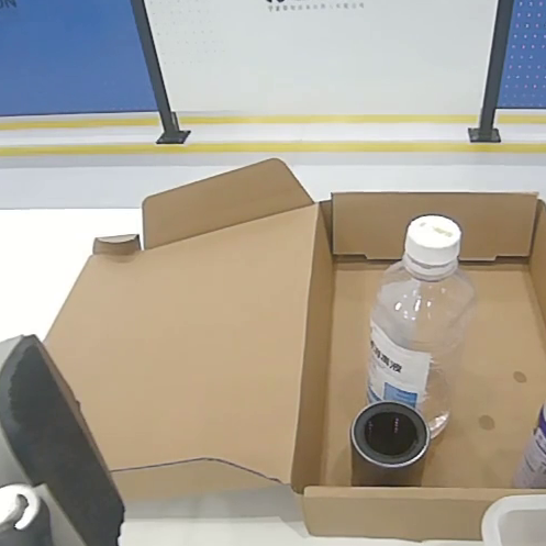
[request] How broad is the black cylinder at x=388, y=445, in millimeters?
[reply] I'd put it at 50 millimeters.
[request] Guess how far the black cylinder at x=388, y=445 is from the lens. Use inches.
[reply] About 13.8 inches from the camera.
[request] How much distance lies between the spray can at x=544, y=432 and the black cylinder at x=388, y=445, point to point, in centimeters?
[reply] About 9.7 centimeters apart.
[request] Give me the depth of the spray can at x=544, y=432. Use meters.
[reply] Depth: 0.316 meters.
